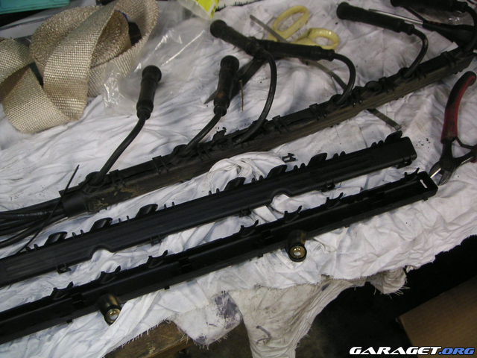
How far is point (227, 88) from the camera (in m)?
0.594
